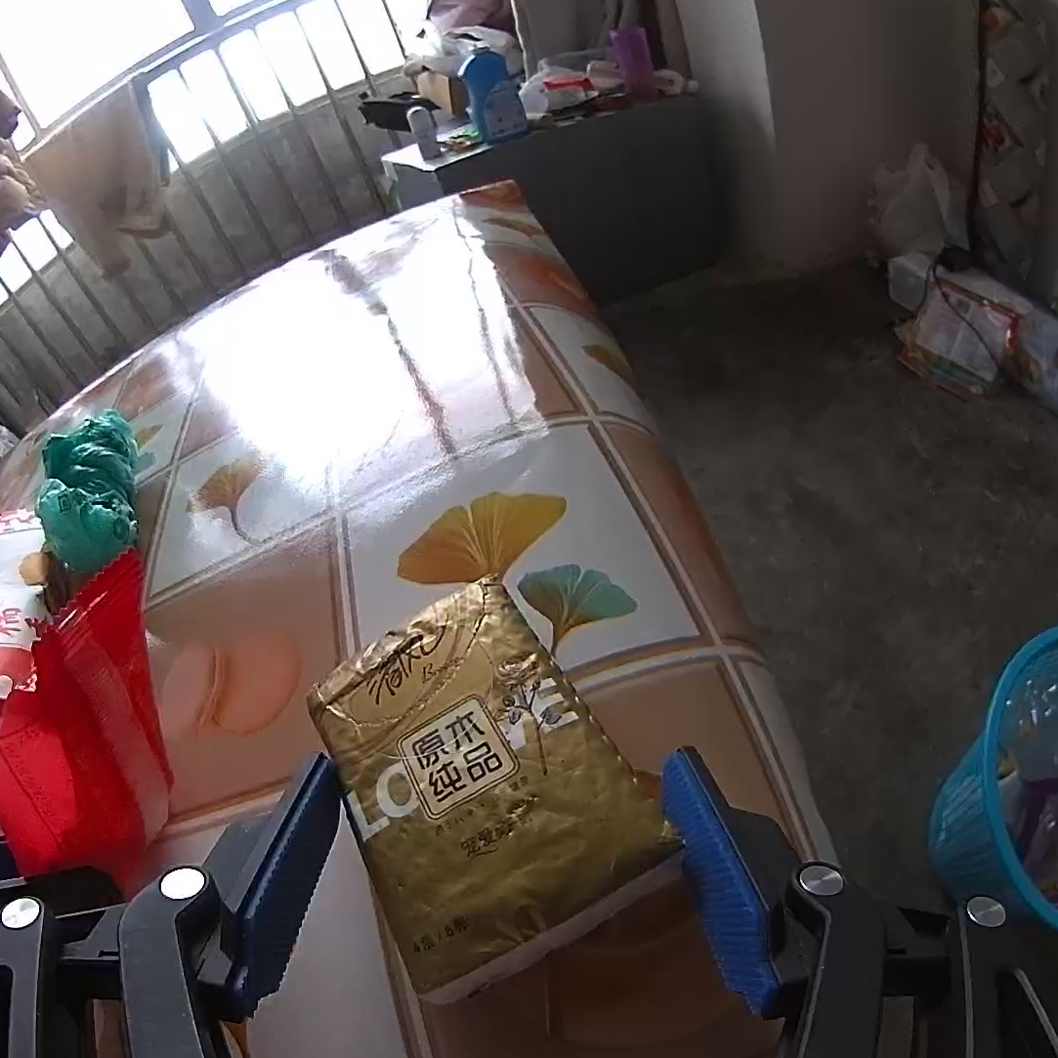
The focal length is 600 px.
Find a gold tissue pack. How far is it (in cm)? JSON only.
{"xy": [503, 825], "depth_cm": 9.8}
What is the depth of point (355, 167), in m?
1.710
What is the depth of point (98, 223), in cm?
143.2
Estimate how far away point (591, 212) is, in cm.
89.1
